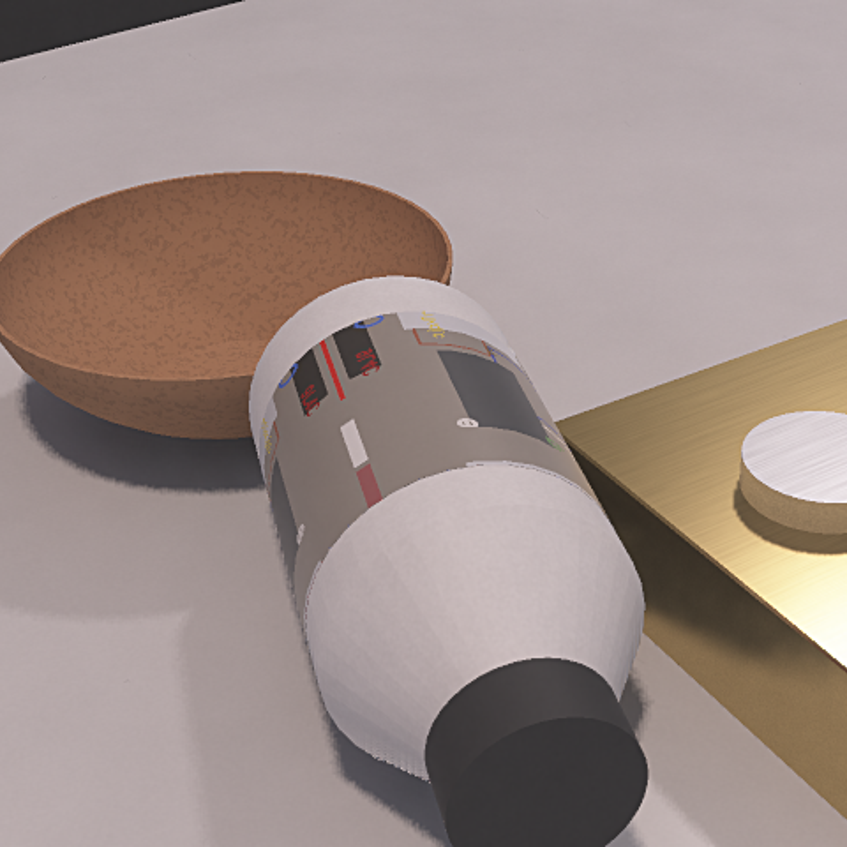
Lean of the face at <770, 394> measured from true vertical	90°
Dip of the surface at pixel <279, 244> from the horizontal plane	48°
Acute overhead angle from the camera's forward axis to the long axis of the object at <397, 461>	11°
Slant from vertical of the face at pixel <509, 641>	58°
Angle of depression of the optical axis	32°
